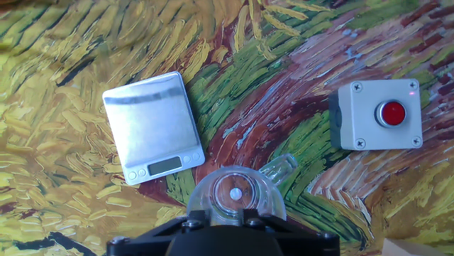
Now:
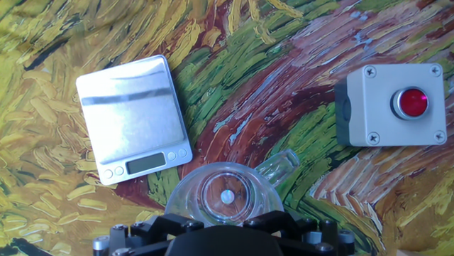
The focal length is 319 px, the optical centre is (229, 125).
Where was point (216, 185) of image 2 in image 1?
[226, 184]
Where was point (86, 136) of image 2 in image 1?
[112, 142]
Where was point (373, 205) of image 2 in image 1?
[363, 199]
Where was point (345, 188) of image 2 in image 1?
[338, 185]
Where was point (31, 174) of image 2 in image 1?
[64, 177]
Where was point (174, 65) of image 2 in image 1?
[188, 80]
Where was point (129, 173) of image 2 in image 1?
[150, 174]
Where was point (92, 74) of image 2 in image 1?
[117, 88]
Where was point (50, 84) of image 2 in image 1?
[78, 98]
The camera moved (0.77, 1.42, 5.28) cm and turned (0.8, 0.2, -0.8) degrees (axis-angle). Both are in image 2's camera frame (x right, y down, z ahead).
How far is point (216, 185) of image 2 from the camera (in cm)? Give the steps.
In image 1: (226, 184)
Lens distortion: small
Without the rotation = (226, 184) rotated by (-0.8, -0.2, 0.8) degrees = (224, 189)
Shift in x = 224 - 216 = 8 px, too small to triangulate
Depth: about 36.5 cm
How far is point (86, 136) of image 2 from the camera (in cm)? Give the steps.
In image 1: (112, 142)
Lens distortion: small
Without the rotation = (112, 142) rotated by (-0.8, -0.2, 0.8) degrees = (110, 145)
Shift in x = 110 - 86 = 24 px
Pixels from centre = 110 - 229 = -119 px
Depth = (focal length * move right - pixels from centre * move ahead) / shift = (319 * 0.77 - (-119) * 5.28) / 24 = (245.63 - (-628.32)) / 24 = 873.95 / 24 = 36.4 cm
